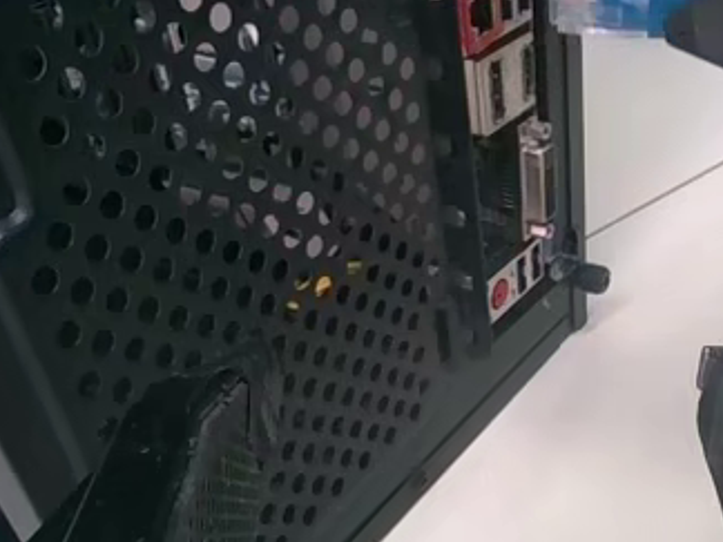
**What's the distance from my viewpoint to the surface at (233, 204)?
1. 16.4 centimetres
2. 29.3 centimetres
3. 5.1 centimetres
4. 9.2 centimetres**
1

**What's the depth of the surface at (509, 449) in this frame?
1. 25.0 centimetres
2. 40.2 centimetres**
1

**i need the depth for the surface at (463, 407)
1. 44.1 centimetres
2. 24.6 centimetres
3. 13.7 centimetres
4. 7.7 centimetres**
2

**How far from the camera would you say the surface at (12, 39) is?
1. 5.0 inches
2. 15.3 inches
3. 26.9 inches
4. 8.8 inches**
1

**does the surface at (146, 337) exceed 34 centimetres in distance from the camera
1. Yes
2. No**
2

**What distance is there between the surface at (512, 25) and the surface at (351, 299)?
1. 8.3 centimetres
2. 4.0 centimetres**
1

